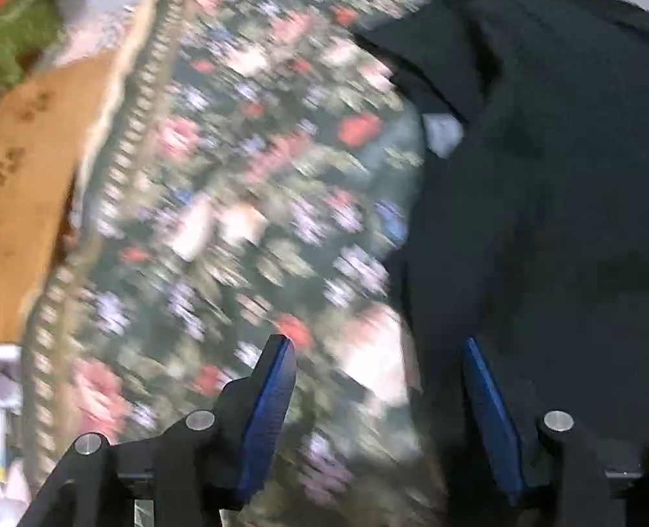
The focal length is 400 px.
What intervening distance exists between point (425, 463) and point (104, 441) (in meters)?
0.119

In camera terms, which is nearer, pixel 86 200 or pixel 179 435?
pixel 179 435

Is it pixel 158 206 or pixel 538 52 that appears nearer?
pixel 538 52

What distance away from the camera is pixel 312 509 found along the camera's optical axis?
145 millimetres

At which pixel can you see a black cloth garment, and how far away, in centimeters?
(594, 189), 17.2 centimeters

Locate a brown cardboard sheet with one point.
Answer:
[9, 215]

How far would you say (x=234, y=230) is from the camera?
9.56 inches

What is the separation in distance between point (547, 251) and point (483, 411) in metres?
0.105

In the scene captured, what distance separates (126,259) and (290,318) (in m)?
0.151

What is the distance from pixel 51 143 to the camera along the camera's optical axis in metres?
0.449

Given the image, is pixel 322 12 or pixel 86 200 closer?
pixel 86 200

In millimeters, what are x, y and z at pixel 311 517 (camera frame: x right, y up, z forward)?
(-9, -106, 143)

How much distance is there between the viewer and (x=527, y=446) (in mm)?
67

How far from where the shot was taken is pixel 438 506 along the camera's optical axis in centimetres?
13.0

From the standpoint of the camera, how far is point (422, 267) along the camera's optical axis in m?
0.169

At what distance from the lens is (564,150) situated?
0.186m

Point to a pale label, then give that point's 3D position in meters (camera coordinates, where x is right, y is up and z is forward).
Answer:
(442, 132), at (0.067, 0.076, 0.215)

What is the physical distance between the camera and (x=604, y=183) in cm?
17.2

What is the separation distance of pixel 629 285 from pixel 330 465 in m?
0.156

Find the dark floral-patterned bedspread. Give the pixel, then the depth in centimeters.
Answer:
(249, 215), 24.5 centimeters

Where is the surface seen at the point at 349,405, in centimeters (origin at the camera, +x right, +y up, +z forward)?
(0.9, -6.2, 16.5)
